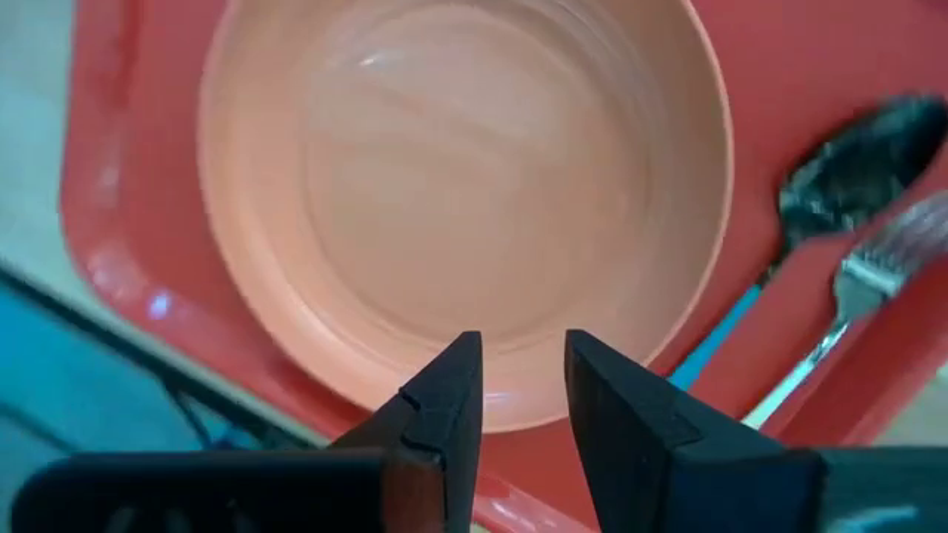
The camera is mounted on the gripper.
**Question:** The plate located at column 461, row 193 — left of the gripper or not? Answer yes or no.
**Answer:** Yes.

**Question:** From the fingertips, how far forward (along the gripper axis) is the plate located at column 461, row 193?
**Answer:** 15.3cm.

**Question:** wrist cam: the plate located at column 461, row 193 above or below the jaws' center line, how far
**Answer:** 0.4cm up.

